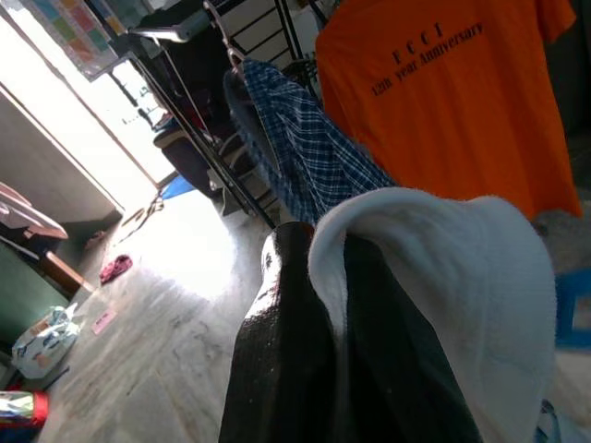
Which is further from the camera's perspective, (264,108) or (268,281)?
(264,108)

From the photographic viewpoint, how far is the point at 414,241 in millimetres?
82

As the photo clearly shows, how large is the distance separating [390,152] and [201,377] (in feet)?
2.91

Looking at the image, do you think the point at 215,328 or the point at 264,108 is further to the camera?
the point at 215,328

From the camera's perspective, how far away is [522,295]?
0.299 ft

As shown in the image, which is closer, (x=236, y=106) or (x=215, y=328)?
(x=236, y=106)

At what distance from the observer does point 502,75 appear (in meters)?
0.69

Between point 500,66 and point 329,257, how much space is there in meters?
0.78

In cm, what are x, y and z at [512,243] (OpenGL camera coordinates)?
(5.4, -0.6, -9.4)

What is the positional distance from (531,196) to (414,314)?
35.94 inches

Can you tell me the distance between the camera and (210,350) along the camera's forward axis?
124.7 centimetres

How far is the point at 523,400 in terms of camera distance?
9.4 centimetres

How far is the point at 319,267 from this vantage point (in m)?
0.07

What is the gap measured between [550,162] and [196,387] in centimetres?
111.2

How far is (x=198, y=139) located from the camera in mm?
1331

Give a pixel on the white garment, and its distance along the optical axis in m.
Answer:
(461, 278), 0.086 m

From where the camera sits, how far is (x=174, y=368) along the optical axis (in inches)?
49.83

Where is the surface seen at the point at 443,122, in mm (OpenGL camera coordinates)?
(297, 202, -761)
